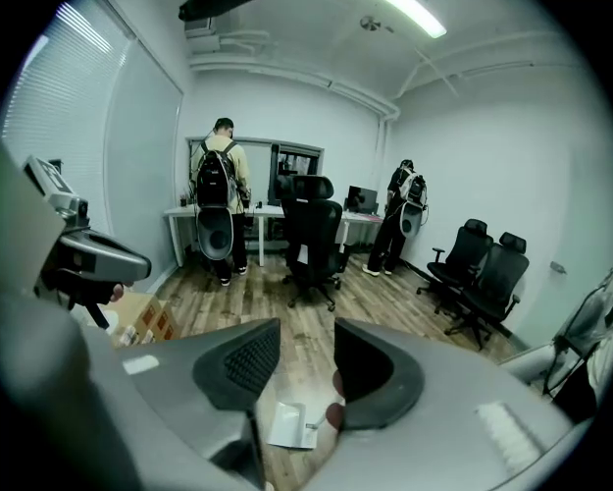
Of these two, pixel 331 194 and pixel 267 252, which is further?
pixel 267 252

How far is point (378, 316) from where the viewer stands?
51.89 inches

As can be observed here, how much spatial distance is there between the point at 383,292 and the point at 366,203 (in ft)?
5.317

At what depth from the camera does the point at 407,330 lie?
1.140m

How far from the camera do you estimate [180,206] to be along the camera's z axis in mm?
1683

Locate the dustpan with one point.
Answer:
(286, 425)

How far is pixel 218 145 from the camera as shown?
3.536ft

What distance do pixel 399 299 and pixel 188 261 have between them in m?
2.899

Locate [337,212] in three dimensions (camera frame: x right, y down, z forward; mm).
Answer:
(202, -212, 935)

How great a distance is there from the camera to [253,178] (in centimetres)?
227.0

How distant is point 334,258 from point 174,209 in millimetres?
2055

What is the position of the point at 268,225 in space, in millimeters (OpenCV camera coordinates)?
(-727, -383, 2758)

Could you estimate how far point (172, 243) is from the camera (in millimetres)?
1600

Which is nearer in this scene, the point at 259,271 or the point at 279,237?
the point at 259,271

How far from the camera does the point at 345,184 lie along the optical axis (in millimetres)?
2578

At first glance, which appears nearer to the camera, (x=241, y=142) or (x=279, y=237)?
(x=241, y=142)

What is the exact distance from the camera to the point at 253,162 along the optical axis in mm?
2165

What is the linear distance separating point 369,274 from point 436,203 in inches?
61.78
